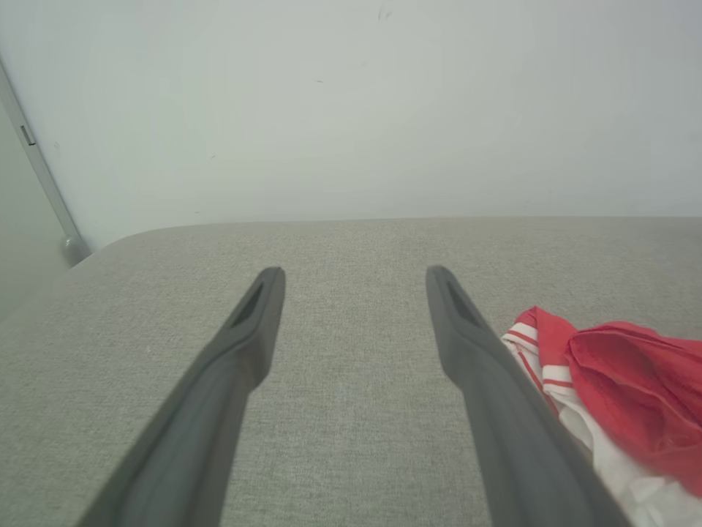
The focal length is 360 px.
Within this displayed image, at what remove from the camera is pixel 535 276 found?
1.091 feet

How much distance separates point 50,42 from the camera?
58.4 cm

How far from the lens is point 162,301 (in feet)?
1.129

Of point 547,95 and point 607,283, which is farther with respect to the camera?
point 547,95

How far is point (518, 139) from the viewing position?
1.960ft

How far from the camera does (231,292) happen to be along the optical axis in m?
0.345

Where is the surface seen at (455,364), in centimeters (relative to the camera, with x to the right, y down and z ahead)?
(2.4, 2.3, 8.1)

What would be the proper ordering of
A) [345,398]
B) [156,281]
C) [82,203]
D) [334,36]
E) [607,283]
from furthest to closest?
[82,203]
[334,36]
[156,281]
[607,283]
[345,398]

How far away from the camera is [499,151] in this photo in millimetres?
611

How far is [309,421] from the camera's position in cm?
22.5

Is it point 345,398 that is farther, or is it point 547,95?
point 547,95

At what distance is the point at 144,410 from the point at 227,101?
0.534 metres

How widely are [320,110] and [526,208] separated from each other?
418mm

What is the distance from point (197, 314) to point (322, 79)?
442 mm

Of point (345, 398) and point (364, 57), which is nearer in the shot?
point (345, 398)

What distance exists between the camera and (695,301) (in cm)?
28.4

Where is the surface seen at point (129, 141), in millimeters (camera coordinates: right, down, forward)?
(-411, -227, 668)

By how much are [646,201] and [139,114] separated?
94.9 centimetres

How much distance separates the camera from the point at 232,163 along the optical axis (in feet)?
2.208

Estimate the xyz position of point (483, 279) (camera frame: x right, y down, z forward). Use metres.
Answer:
(0.126, 0.016, 0.332)

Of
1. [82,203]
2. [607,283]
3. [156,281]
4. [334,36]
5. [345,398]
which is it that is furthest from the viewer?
[82,203]

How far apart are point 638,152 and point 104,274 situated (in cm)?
83.2

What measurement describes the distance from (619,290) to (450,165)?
38.9 centimetres
